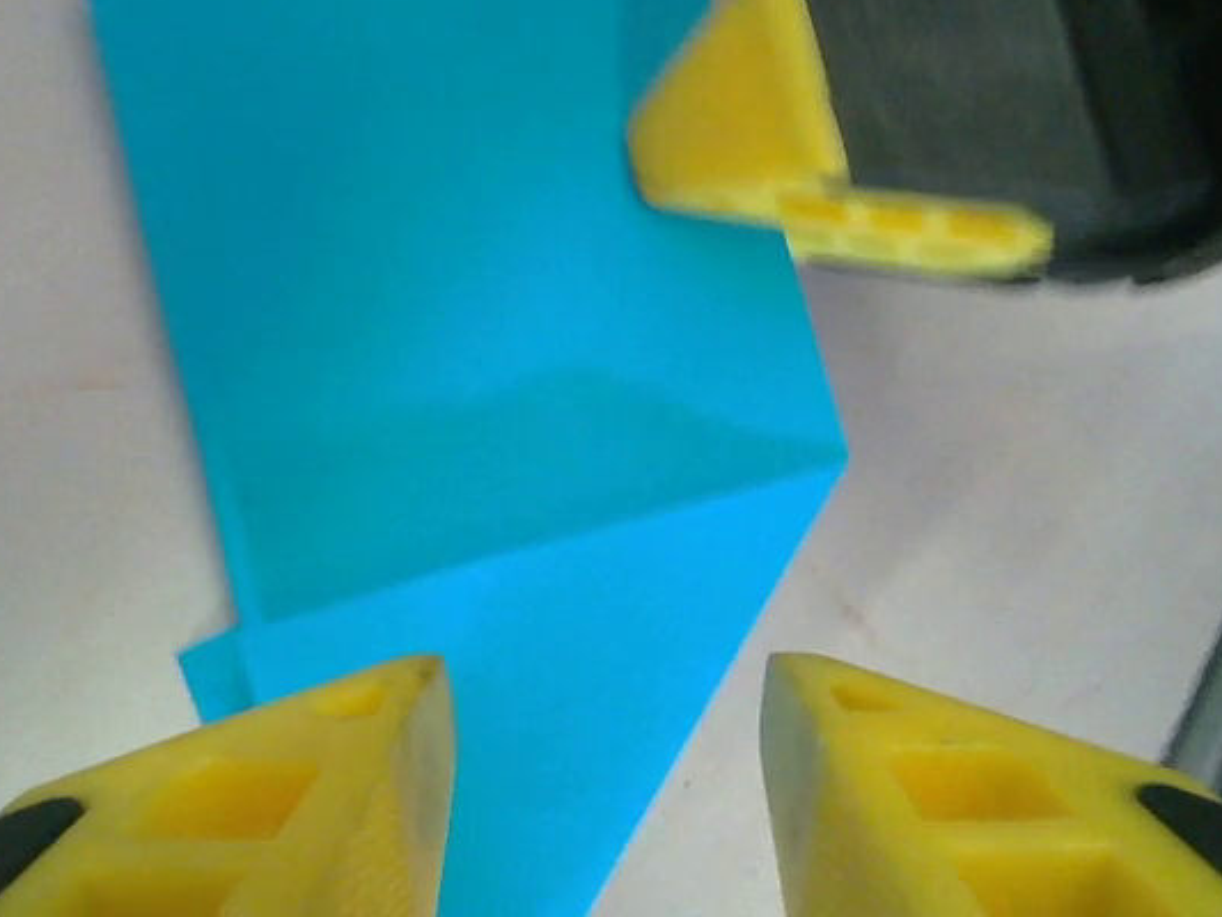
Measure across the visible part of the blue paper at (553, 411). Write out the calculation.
Actual span ~ 10.0 cm
Endpoints: (205, 466), (821, 369)
Span in the image = sqrt((821 - 205)**2 + (466 - 369)**2) = 624 px
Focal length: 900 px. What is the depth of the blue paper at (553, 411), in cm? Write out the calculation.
Depth = focal length * actual span / span in the image = 900 * 10.0 / 624 = 14.4 cm
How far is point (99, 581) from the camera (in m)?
0.132
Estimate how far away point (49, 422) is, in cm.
13.2
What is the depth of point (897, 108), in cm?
11.9
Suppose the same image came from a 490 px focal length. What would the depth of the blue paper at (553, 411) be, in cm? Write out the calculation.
Depth = focal length * actual span / span in the image = 490 * 10.0 / 624 = 7.9 cm
